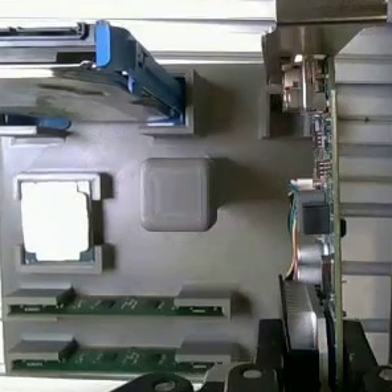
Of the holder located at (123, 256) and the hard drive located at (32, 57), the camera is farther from the holder.
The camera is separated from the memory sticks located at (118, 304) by 34.7 centimeters.
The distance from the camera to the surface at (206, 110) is 33.9 centimeters.
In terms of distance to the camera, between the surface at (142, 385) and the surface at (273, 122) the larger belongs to the surface at (273, 122).
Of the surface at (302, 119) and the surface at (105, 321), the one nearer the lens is the surface at (302, 119).
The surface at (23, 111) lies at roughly 32.0 centimeters from the camera.
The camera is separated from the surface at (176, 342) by 35.0 centimeters.
